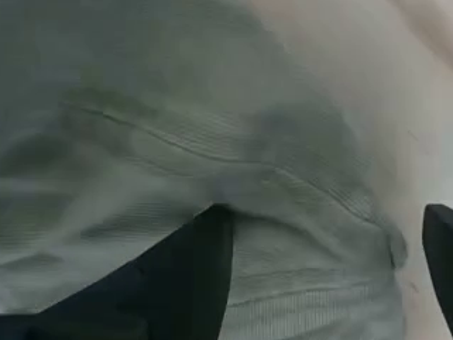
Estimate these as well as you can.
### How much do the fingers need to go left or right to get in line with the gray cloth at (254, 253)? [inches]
0.7 in to the left

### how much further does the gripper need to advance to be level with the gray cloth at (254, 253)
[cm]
0.8 cm

